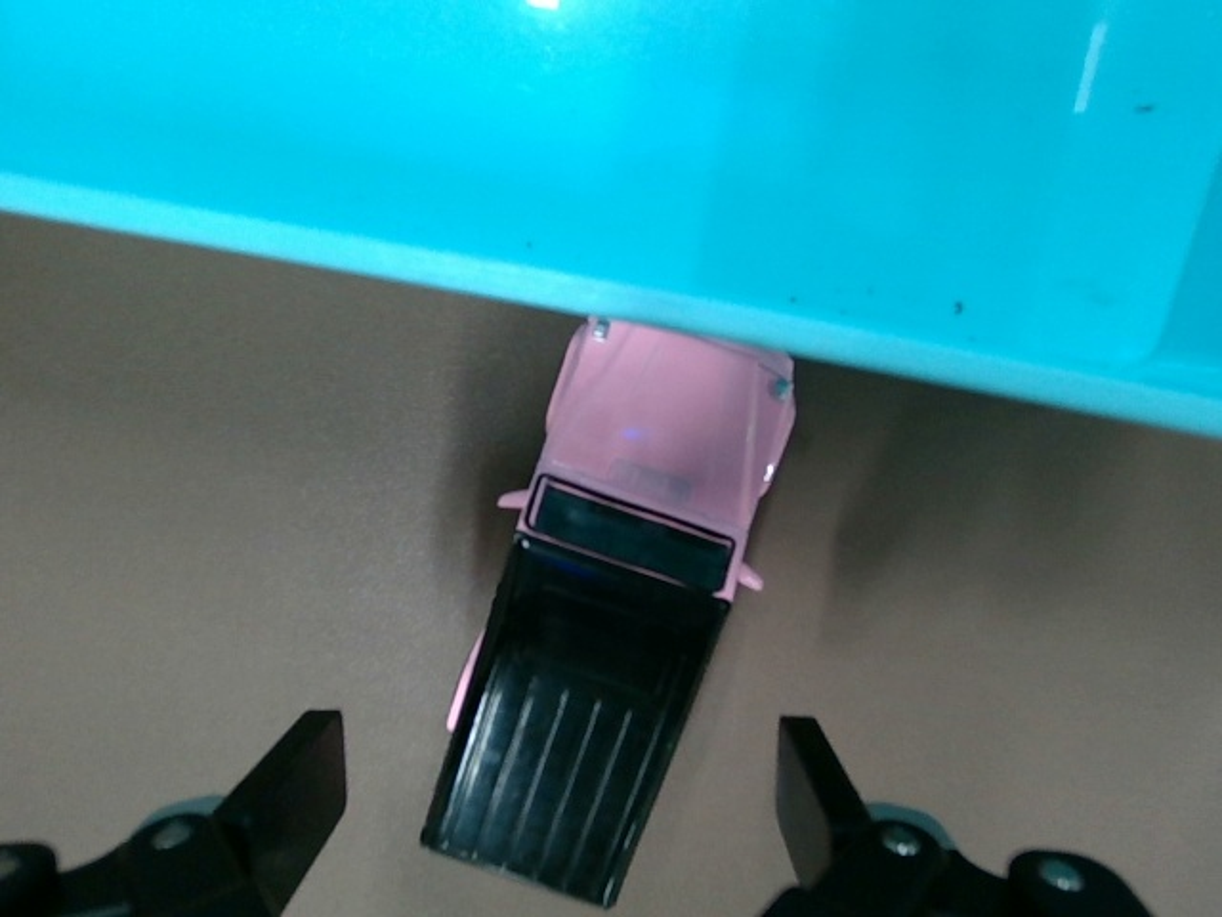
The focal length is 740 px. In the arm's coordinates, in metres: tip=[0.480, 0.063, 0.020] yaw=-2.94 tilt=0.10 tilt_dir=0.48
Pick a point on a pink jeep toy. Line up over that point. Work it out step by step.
Pink jeep toy: at (613, 621)
Spot straight below the gripper: (566, 730)
Offset right in the picture ≈ 0.011 m
Offset up in the picture ≈ 0.026 m
Picture right, in the arm's axes = (cos(yaw), sin(yaw)) = (cos(-2.94), sin(-2.94)) = (-0.980, -0.200)
Picture up, in the arm's axes = (-sin(yaw), cos(yaw)) = (0.200, -0.980)
Move = offset right · picture right + offset up · picture up = 0.011 · (-0.980, -0.200) + 0.026 · (0.200, -0.980) = (-0.006, -0.028) m
Goal = tip + move = (0.480, 0.063) + (-0.006, -0.028) = (0.474, 0.035) m
Length of the move = √((-0.006)² + (-0.028)²) = 0.029 m
Lined up already (within 0.02 m)? 0.029 ≥ 0.02, so no
